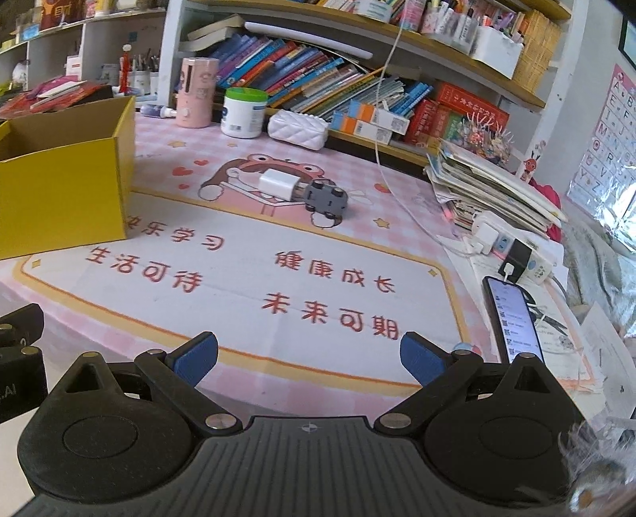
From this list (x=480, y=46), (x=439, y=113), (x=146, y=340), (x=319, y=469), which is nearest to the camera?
(x=319, y=469)

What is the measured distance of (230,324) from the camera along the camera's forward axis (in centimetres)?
24.1

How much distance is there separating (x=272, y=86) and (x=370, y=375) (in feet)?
2.259

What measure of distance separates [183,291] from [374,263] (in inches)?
8.62

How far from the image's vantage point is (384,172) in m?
0.609

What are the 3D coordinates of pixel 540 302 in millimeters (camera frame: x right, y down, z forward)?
(365, 59, 356)

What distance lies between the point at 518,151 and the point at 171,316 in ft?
2.718

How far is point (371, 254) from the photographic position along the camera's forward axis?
0.364m

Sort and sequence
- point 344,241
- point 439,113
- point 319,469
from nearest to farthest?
1. point 319,469
2. point 344,241
3. point 439,113

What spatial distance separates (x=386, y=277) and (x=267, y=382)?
19.1 cm

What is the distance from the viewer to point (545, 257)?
0.379 metres

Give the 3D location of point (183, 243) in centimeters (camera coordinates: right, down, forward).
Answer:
(-13.2, -2.2, 30.0)

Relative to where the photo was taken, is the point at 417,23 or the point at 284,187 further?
the point at 417,23

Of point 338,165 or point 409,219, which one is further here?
point 338,165

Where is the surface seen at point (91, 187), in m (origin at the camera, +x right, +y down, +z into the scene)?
(-0.206, -0.073, 0.222)

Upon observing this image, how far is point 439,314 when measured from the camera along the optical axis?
310mm

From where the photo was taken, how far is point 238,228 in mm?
342

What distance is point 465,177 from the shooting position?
18.07 inches

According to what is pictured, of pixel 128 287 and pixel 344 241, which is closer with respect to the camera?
pixel 128 287

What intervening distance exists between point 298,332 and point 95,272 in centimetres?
20.7

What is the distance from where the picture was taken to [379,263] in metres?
0.355

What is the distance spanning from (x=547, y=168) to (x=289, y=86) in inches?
39.23

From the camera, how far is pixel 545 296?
0.374 metres
